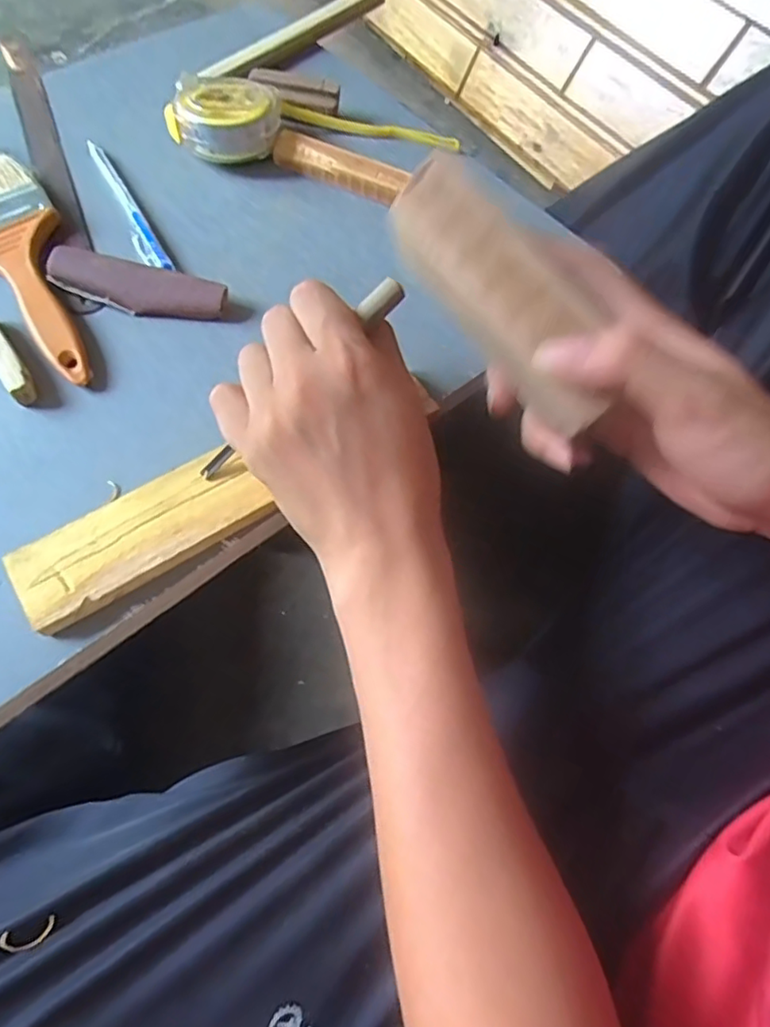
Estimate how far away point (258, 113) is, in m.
0.392
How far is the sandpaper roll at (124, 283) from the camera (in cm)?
34.7
